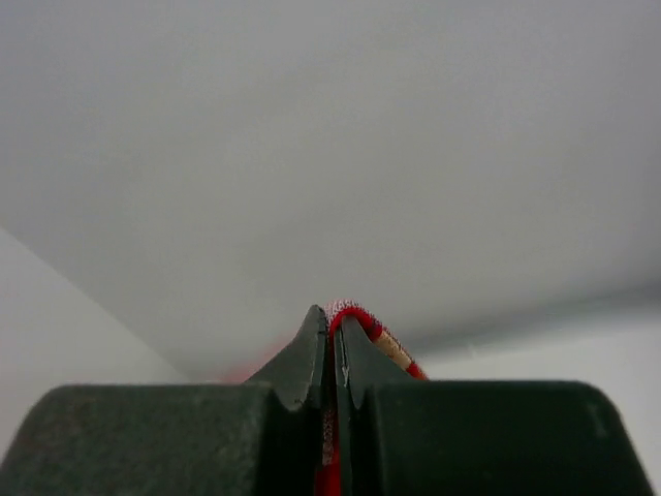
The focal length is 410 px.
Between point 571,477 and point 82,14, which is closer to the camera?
point 571,477

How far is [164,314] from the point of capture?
991mm

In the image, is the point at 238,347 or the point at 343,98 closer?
the point at 343,98

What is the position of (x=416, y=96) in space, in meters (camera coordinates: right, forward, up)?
(0.113, 0.563, 0.214)

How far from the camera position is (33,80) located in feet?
2.100

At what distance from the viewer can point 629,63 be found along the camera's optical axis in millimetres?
494

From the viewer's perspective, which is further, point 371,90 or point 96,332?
point 96,332

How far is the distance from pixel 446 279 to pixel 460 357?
0.173 meters

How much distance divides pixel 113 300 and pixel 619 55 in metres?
1.084

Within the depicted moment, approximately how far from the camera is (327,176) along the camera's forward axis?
66.8cm

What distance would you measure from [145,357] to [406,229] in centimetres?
78.4

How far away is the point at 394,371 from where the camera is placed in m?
0.086

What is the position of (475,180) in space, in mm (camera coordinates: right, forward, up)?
(217, 628, 109)

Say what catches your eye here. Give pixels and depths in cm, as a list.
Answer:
- pillowcase (362, 322): 12.7 cm

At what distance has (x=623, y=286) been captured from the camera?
0.703 meters

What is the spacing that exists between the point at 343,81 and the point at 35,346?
2.725 ft

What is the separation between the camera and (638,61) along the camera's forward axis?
49.1cm

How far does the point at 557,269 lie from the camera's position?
2.316 feet
